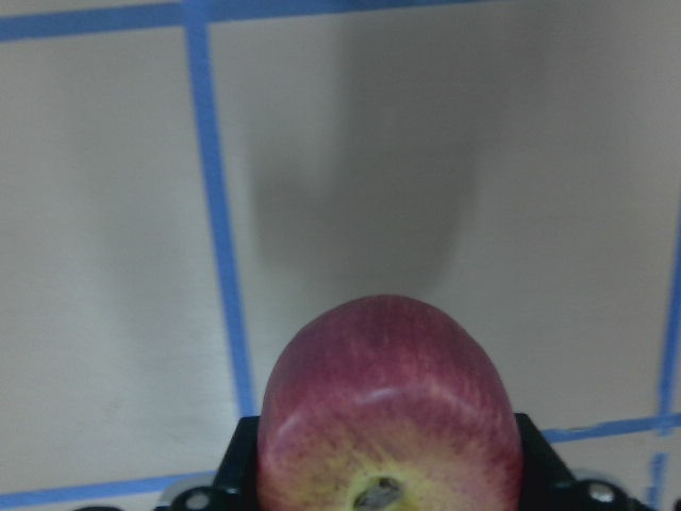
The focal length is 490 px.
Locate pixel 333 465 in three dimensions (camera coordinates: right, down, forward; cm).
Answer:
(-0.2, 5.0, 11.8)

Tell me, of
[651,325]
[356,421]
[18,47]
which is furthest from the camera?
[651,325]

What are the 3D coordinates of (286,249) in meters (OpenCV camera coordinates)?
(-0.028, -0.004, 0.246)

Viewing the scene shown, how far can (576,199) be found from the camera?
252 mm

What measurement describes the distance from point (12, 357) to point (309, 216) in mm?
167

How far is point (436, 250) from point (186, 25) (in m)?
0.157

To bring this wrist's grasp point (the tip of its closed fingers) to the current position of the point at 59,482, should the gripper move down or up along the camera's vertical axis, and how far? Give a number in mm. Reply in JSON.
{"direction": "down", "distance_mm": 67}

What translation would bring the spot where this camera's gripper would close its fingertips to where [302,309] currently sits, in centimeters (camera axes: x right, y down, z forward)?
(-3.4, -3.1, 9.6)

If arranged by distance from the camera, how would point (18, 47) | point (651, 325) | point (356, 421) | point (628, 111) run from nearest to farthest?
point (356, 421) < point (18, 47) < point (628, 111) < point (651, 325)

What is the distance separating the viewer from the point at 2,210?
0.753 ft

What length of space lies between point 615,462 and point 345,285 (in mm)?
203

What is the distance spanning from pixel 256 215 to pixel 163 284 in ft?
0.193

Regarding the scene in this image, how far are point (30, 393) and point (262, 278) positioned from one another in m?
0.136

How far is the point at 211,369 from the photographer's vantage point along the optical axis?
26.1 cm

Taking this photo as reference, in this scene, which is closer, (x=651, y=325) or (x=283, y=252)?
(x=283, y=252)

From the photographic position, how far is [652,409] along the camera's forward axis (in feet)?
0.955

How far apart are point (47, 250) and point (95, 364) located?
0.063m

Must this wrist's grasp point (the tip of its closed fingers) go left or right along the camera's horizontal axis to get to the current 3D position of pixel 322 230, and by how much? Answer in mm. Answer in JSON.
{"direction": "left", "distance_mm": 23}

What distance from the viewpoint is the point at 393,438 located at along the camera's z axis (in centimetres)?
11.7

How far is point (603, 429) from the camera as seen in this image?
11.49 inches

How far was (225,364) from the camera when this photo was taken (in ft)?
0.855

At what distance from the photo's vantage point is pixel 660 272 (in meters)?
0.267

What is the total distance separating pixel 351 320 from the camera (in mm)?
136

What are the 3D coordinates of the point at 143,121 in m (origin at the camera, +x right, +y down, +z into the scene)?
(-0.091, -0.062, 0.224)

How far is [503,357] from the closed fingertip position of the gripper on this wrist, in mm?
136

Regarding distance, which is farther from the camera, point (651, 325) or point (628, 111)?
point (651, 325)

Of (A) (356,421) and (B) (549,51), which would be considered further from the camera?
(B) (549,51)
